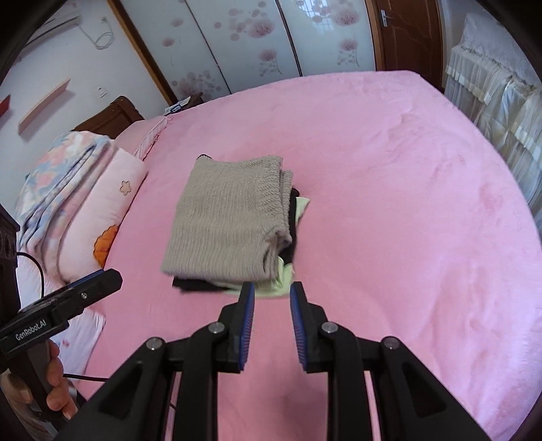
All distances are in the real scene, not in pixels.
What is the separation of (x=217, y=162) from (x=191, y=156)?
34.7 centimetres

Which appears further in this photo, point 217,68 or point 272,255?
point 217,68

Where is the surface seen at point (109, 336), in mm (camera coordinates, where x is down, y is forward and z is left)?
(293, 404, 465)

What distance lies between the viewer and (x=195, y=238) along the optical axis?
0.401 metres

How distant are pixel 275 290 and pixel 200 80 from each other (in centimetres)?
201.2

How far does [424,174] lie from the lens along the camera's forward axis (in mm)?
388

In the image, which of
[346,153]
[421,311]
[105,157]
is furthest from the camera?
[105,157]

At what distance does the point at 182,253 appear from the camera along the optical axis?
386mm

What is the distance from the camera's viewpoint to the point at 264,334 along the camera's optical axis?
1.045ft

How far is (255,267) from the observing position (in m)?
0.347

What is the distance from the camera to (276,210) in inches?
15.13

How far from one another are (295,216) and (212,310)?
0.250m

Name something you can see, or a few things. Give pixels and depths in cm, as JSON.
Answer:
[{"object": "black garment", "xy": [196, 284], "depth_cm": 39.9}]

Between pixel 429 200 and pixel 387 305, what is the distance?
0.254m

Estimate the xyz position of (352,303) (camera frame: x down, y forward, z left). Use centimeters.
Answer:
(11.4, 30.7, -13.1)

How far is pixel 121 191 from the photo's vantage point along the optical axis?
66.8 cm

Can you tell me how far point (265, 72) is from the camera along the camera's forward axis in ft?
4.532

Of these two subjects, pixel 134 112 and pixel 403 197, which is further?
pixel 134 112
